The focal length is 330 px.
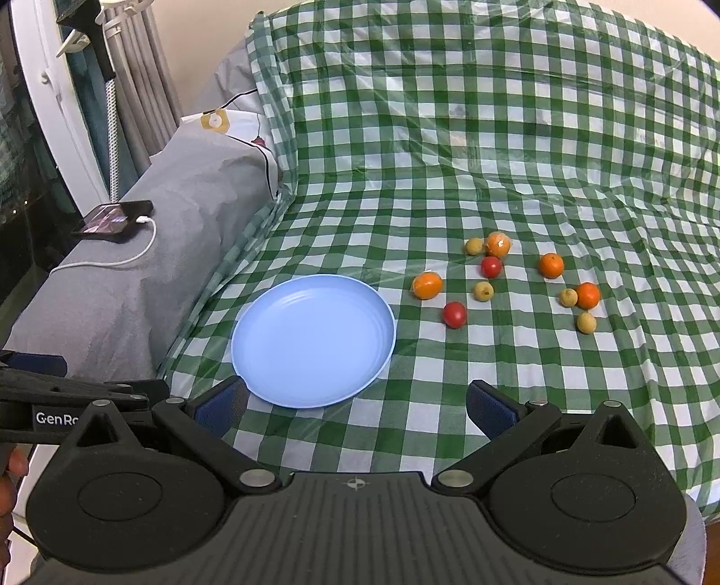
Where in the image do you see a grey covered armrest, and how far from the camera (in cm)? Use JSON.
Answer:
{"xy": [135, 279], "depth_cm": 34.3}

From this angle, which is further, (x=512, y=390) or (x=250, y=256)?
(x=250, y=256)

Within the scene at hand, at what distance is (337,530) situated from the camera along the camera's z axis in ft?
0.144

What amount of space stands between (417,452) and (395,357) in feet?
0.376

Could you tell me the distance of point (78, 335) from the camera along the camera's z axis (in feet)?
0.897

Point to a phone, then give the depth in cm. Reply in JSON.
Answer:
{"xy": [114, 217], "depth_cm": 36.7}

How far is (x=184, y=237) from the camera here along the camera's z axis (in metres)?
0.418

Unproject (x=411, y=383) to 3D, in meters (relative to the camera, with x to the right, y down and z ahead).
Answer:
(0.059, 0.087, 0.352)

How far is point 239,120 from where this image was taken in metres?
0.611

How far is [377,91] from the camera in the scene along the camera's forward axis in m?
0.569

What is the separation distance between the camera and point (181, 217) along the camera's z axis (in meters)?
0.418

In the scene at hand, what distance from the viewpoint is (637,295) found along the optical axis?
382mm

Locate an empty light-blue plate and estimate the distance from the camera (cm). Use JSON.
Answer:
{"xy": [314, 340], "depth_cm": 40.3}

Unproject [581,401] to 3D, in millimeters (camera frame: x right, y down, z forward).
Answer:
(248, 110, 301)

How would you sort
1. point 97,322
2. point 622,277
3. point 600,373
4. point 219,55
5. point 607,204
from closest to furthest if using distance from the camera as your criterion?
1. point 97,322
2. point 600,373
3. point 622,277
4. point 607,204
5. point 219,55

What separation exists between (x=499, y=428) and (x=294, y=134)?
63.5 centimetres

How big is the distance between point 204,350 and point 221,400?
0.325 meters

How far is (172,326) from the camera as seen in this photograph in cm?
40.4

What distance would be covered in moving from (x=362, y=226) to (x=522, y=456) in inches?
20.41

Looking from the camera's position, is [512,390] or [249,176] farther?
[249,176]
